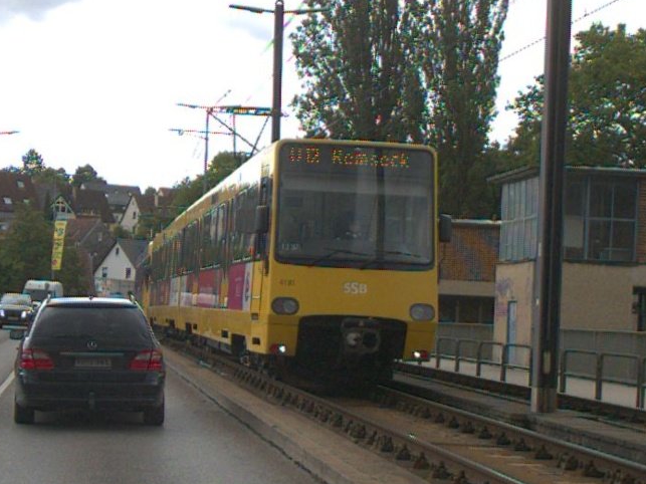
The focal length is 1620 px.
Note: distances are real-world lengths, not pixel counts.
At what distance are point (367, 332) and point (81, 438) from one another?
21.0 feet

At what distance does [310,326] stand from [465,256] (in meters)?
50.0

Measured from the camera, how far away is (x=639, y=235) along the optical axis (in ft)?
152

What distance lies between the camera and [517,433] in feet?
58.1

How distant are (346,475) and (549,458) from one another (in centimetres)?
378

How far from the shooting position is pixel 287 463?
50.4 ft

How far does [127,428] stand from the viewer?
19094 millimetres

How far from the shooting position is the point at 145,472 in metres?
14.3

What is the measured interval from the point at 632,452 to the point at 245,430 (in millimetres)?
5017

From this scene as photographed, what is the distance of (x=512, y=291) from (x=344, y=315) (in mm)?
24616

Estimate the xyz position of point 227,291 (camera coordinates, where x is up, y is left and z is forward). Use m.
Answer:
(-0.84, 1.70, 28.99)

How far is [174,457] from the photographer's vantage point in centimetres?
1561

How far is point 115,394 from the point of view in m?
17.8

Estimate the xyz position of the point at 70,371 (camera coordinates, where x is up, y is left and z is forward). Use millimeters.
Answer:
(-1332, 2725, 17420)

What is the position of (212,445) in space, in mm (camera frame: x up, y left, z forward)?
(-2045, 1164, 17055)

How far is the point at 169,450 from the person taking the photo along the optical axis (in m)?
16.4

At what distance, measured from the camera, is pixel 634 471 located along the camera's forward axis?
549 inches
